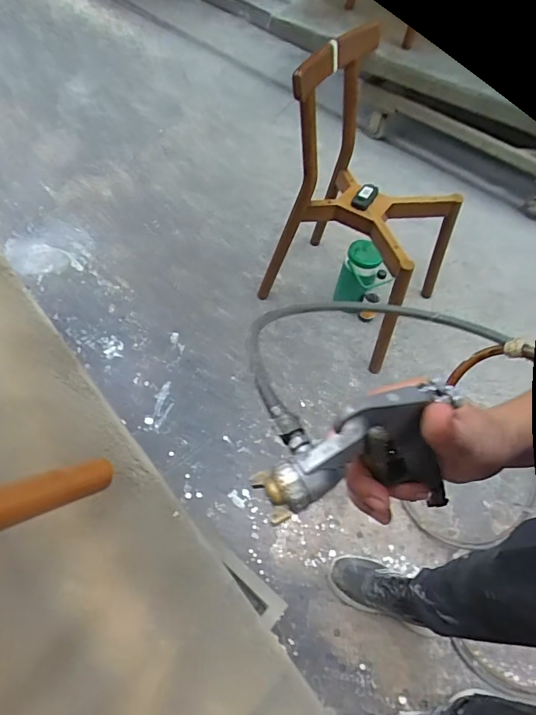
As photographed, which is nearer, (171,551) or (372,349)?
(171,551)

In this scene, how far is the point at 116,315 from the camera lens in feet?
5.47

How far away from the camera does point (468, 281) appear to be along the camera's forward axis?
1.92 m

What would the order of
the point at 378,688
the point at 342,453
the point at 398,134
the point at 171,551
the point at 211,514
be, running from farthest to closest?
the point at 398,134
the point at 211,514
the point at 378,688
the point at 171,551
the point at 342,453

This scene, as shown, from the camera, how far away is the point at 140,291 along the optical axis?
5.744 feet

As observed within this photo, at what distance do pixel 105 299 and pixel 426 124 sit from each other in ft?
5.96

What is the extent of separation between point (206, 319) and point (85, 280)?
0.49m

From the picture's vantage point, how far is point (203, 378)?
1.54 metres

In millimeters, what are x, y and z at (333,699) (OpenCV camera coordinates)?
(148, 769, 1071)

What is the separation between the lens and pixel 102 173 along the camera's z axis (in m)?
2.14

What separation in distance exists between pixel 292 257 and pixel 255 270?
154 mm

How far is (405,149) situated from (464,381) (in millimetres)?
1384

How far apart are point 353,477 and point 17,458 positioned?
0.74 metres

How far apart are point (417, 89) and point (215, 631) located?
2.36 m

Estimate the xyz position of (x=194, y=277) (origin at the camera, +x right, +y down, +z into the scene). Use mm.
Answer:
(-278, -302, 1803)

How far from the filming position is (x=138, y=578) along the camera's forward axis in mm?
780

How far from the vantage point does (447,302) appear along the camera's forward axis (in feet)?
6.03

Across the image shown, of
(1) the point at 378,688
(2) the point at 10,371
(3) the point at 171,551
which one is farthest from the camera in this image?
(1) the point at 378,688

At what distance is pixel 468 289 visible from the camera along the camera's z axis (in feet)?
6.20

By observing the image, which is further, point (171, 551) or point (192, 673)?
point (171, 551)

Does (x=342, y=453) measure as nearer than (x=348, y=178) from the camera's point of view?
Yes

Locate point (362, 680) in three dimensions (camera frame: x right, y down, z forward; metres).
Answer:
(0.218, 0.746, 1.098)

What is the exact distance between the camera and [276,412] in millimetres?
301
